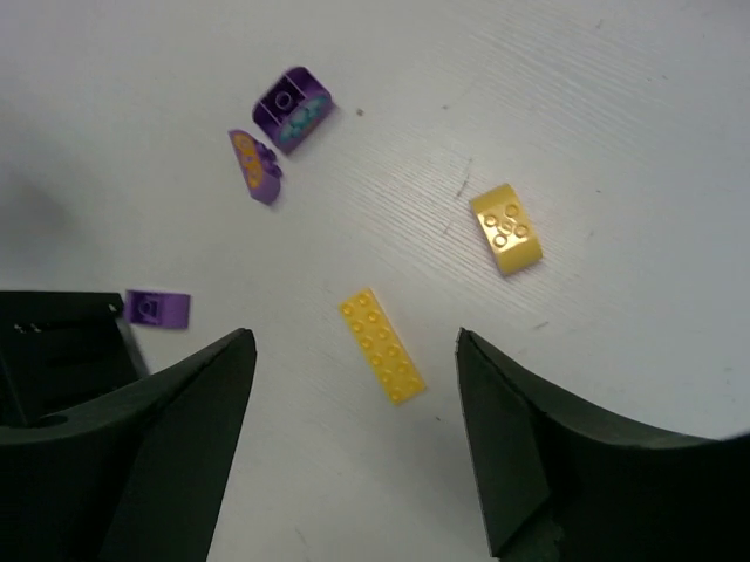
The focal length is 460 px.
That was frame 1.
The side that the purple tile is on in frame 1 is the left.
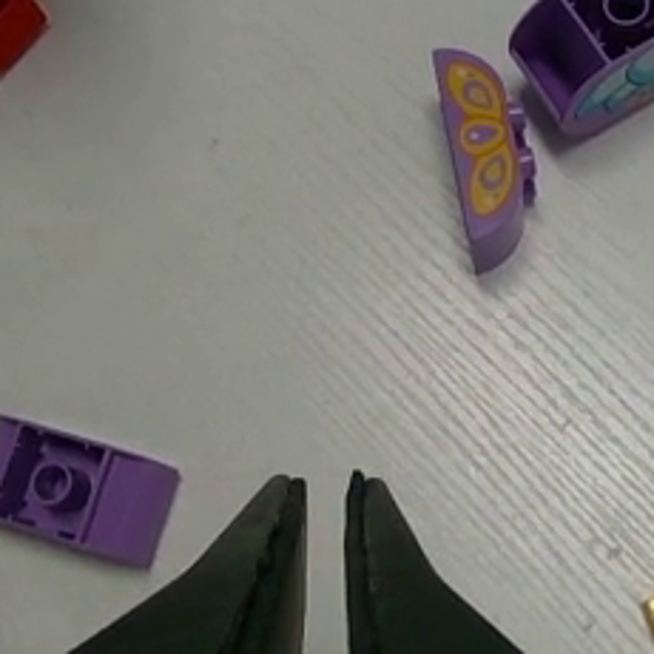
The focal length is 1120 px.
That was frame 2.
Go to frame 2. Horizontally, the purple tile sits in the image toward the right.
